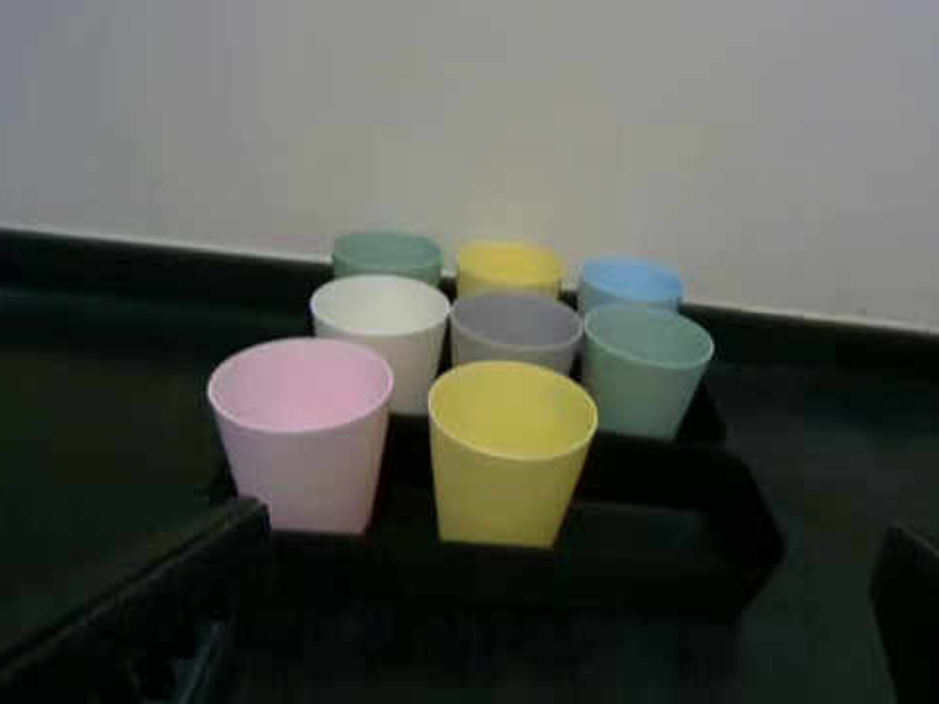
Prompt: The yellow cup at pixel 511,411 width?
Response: 63 millimetres, roughly.

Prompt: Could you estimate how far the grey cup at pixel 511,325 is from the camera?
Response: It's roughly 378 millimetres from the lens.

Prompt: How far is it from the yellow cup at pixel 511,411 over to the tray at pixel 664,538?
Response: Roughly 111 millimetres in a straight line.

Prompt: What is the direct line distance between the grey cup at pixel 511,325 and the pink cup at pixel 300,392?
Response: 129 millimetres

